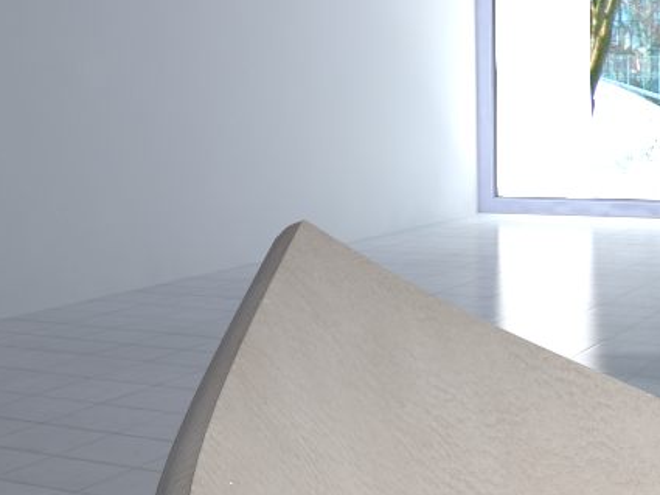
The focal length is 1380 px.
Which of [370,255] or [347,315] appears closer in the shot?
[347,315]

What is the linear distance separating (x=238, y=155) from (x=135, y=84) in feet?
3.08

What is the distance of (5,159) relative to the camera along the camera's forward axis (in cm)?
550

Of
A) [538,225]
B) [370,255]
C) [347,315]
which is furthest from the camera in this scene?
[538,225]

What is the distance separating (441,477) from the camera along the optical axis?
1.44 m

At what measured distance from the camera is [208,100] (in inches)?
267

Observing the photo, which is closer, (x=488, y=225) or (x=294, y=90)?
(x=294, y=90)

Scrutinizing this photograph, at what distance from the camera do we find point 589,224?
29.4ft

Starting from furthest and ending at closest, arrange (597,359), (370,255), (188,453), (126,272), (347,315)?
(370,255), (126,272), (597,359), (347,315), (188,453)

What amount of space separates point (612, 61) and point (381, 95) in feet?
10.5

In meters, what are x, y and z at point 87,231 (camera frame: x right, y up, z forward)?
(-1.06, 0.07, 5.99)

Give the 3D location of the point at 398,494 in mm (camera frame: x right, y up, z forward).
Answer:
(67, -245, 1397)

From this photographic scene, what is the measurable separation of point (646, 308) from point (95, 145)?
2.43 metres

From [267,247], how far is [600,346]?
2.85m

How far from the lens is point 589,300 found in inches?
229

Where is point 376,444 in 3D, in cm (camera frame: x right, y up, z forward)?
(5, -20, 141)

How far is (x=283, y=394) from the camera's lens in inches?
53.0

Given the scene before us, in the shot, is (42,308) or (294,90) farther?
(294,90)

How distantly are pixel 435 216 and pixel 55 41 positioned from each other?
158 inches

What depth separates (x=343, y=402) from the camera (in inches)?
55.3

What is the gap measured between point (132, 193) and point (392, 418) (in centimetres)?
494

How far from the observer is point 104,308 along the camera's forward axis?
5.78 meters

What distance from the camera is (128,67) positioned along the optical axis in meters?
6.19
